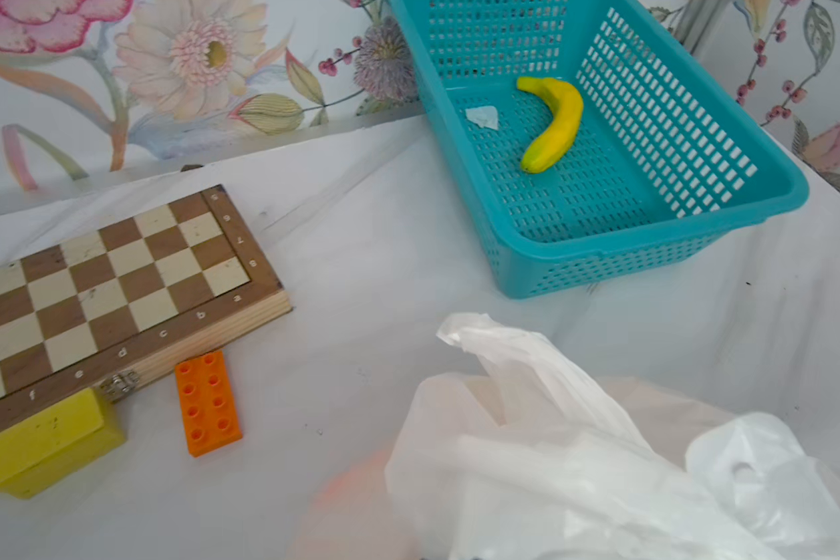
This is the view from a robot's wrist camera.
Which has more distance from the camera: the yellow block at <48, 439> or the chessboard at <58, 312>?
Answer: Probably the chessboard.
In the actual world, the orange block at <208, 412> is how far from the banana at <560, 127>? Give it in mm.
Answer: About 401 mm, straight-line.
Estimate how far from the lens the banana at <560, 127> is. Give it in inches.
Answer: It's about 18.4 in away.
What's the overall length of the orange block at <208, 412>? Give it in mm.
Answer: Roughly 65 mm at its longest.
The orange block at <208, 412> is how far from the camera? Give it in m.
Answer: Its depth is about 0.305 m.
